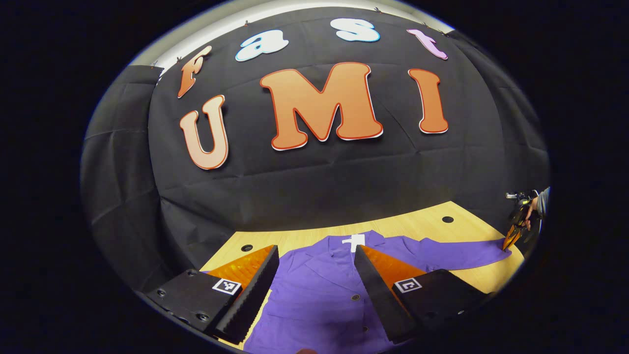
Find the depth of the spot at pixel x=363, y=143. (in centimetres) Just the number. 50.2
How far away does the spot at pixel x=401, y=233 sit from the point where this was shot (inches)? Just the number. 20.9
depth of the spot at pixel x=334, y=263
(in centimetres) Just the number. 44.5
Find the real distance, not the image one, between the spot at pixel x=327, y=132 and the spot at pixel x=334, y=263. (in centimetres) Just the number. 49.1
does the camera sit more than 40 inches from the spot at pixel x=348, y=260 nope
